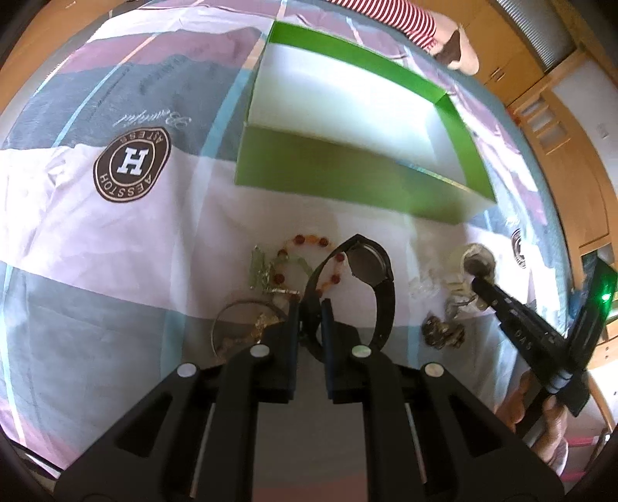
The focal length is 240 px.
At what distance from the camera does the spot at (x=195, y=71) appear? Roughly is fine.

approx. 8 inches

How far away does the spot at (x=221, y=113) sit from the point where this was shot? Roughly is fine.

approx. 8 inches

Estimate how far the spot at (x=502, y=219) lies from the spot at (x=195, y=71) in the physical scene. Roughly is fine.

approx. 22 inches

Tell me the distance between the camera and the spot at (x=352, y=140). Roughly is fine.

approx. 10 inches

Tell me the distance between the spot at (x=221, y=113) and the spot at (x=391, y=100). Roughly is fine.

approx. 10 inches

Quick one: depth of the spot at (x=502, y=219)? Roughly is fine.

approx. 14 inches

